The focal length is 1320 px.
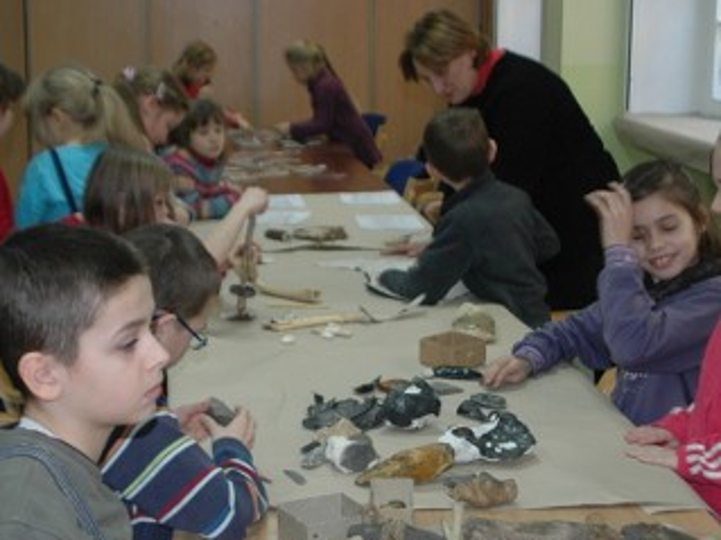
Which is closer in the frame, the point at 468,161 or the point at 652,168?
the point at 652,168

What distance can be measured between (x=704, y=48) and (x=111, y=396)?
20.7 feet

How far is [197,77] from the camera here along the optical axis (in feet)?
26.0

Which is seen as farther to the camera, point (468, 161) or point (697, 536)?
point (468, 161)

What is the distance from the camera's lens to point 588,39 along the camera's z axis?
311 inches

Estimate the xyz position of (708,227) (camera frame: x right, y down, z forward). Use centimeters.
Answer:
(77, -9, 296)

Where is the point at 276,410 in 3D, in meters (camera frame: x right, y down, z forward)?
(-0.17, 0.29, 2.68)

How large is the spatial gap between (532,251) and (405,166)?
3788 millimetres

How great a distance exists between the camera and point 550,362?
2957 mm

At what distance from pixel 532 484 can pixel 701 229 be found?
3.23 ft

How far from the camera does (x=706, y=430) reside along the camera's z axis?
2.49 meters

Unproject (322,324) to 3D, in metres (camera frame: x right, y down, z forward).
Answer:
(-0.10, 0.14, 3.45)

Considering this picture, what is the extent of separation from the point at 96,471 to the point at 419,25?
10.7ft

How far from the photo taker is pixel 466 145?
3.81m

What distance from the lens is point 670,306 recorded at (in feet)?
9.36

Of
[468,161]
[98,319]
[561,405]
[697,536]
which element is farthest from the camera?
[468,161]

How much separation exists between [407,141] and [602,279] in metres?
7.82

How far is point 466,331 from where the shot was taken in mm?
3122

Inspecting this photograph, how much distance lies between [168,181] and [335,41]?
277 inches

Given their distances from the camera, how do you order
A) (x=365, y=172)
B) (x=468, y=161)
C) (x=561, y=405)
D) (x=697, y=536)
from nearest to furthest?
(x=697, y=536) → (x=561, y=405) → (x=468, y=161) → (x=365, y=172)

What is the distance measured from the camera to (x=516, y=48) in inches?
378

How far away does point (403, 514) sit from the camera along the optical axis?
2.03m

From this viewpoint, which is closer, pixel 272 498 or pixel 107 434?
pixel 107 434
